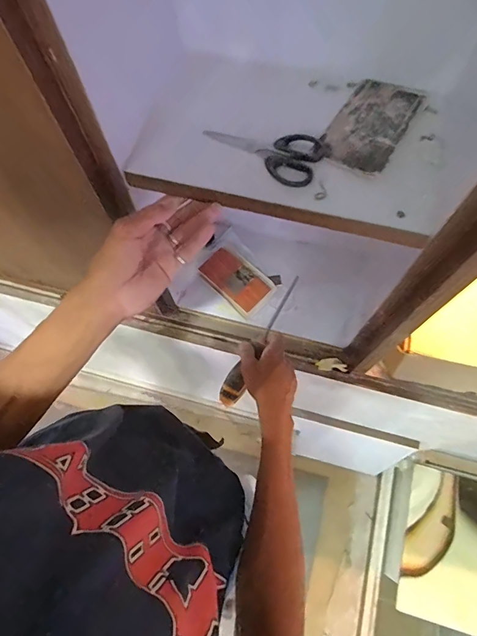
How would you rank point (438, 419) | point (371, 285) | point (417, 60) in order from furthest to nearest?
point (438, 419)
point (371, 285)
point (417, 60)

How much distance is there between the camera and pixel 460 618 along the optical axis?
1057 mm

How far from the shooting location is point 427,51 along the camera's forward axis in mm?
459

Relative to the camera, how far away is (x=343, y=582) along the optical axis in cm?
124.3

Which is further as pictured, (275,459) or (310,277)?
(310,277)

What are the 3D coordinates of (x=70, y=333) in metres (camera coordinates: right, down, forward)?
(-0.159, 0.015, 0.369)

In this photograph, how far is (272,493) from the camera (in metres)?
0.45

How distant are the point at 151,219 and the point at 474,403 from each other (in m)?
0.63

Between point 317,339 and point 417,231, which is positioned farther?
point 317,339

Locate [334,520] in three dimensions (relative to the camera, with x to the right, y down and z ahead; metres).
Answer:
(0.322, 0.676, 1.312)

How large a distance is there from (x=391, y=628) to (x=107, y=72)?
1.90 meters

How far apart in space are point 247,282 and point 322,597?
3.634ft

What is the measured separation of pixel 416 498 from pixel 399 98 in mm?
1130

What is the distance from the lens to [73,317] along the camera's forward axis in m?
0.37

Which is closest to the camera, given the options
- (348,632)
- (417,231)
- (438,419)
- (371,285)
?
(417,231)

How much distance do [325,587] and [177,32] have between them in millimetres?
1476

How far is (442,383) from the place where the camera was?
67.6cm

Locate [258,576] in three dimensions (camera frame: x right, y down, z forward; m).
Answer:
(0.022, 0.278, 0.422)

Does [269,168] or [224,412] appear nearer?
[269,168]

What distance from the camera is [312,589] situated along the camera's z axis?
1264 mm

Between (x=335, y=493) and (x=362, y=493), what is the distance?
0.296 feet

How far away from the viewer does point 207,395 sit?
1.49 metres

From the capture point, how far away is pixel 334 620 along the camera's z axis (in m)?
1.21
